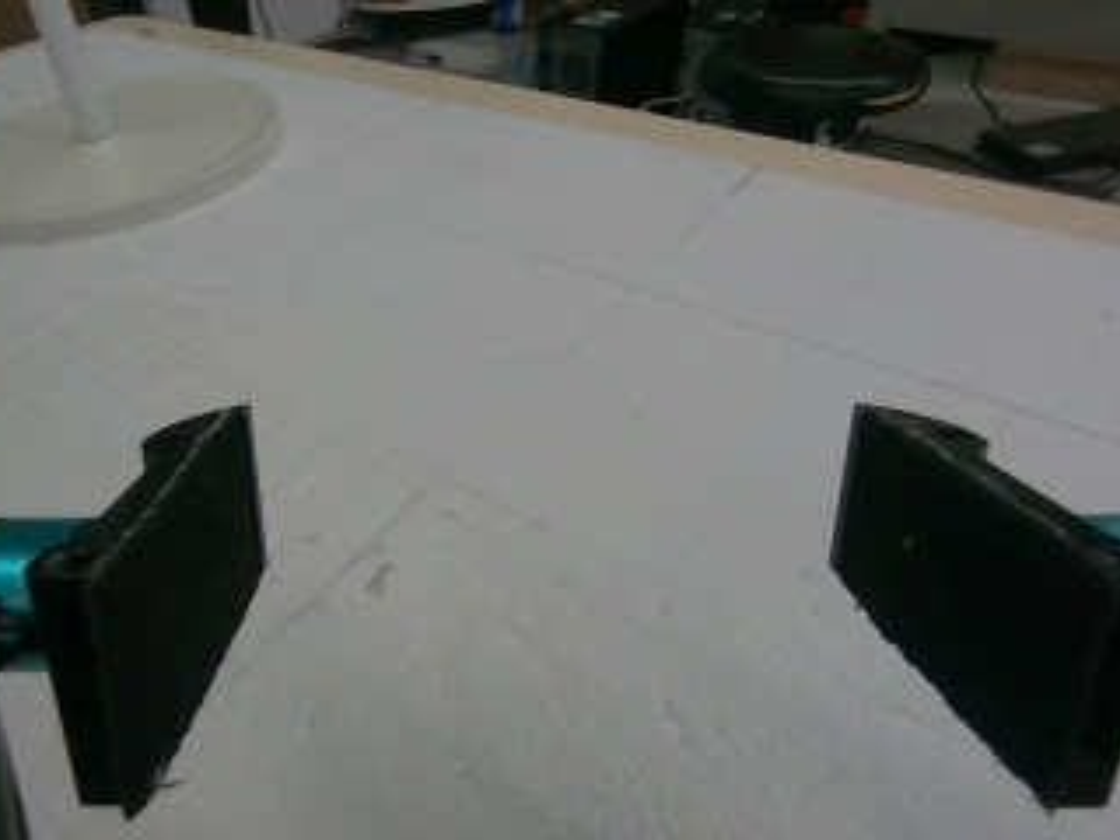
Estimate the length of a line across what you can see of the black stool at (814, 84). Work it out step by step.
True span ≈ 28.8 cm
Edges: (701, 84), (925, 84)
Apparent span = 925 − 701 = 224 px
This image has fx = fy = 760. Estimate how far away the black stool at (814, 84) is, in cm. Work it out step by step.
Distance = focal length × true span / apparent span = 760 × 28.8 / 224 = 97.7 cm
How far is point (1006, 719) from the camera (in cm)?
7.4
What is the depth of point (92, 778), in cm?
6.8
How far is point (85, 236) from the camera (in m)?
0.361
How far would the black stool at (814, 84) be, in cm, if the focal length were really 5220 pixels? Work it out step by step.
Distance = focal length × true span / apparent span = 5220 × 28.8 / 224 = 671.1 cm
